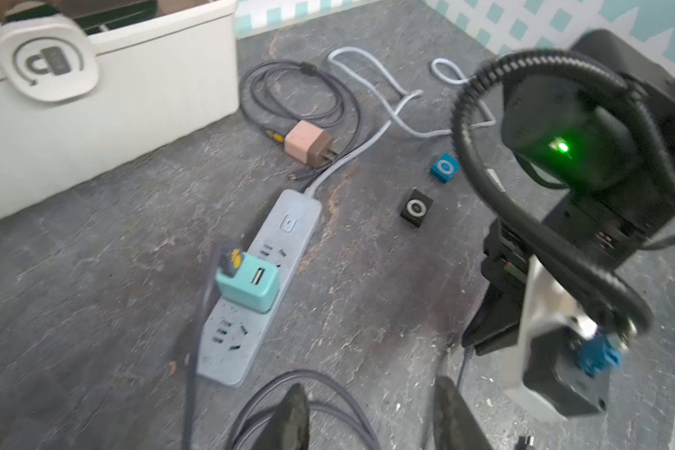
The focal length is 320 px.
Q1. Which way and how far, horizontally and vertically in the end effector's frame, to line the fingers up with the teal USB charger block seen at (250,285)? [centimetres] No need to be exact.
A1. 8cm left; 6cm down.

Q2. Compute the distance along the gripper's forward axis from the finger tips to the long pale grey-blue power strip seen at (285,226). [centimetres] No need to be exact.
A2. 21cm.

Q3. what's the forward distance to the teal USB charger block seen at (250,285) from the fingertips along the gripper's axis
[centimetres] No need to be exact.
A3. 13cm.

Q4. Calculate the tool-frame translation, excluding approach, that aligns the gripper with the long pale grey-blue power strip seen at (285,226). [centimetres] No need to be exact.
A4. 8cm left; 6cm down.

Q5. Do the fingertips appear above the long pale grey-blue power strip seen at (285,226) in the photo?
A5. No.

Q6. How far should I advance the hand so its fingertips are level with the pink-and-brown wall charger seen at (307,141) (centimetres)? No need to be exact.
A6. 32cm.

